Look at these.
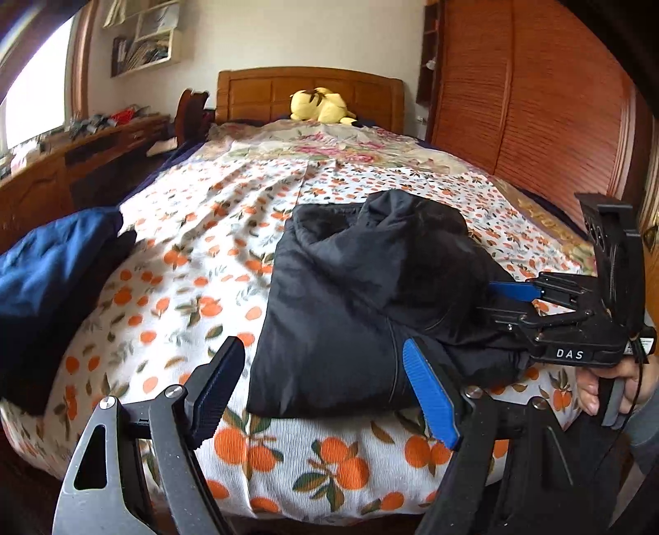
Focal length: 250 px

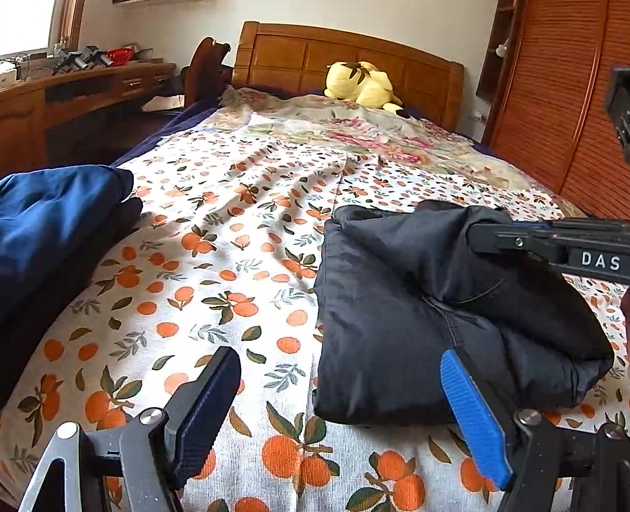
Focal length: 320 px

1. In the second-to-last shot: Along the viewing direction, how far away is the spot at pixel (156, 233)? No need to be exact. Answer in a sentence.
Along the camera's viewing axis, the spot at pixel (156, 233) is 36 cm out.
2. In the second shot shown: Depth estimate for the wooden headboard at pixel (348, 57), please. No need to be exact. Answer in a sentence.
The distance from the camera to the wooden headboard at pixel (348, 57) is 153 cm.
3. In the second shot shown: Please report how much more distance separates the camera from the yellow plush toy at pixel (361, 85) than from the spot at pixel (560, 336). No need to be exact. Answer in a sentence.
Relative to the camera, the yellow plush toy at pixel (361, 85) is deeper than the spot at pixel (560, 336) by 129 cm.
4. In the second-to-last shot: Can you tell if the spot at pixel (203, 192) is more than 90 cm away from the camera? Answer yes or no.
No.
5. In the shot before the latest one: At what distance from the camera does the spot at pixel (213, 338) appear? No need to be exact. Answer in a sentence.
The camera depth at the spot at pixel (213, 338) is 21 cm.
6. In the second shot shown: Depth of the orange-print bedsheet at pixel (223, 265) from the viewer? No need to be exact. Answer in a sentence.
The camera depth at the orange-print bedsheet at pixel (223, 265) is 33 cm.
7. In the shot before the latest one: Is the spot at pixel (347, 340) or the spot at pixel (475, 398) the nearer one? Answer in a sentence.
Of the spot at pixel (347, 340) and the spot at pixel (475, 398), the lower depth value goes to the spot at pixel (475, 398).
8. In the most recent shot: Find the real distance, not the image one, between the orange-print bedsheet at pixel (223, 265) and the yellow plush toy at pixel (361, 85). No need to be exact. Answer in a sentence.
The direct distance between the orange-print bedsheet at pixel (223, 265) and the yellow plush toy at pixel (361, 85) works out to 147 cm.
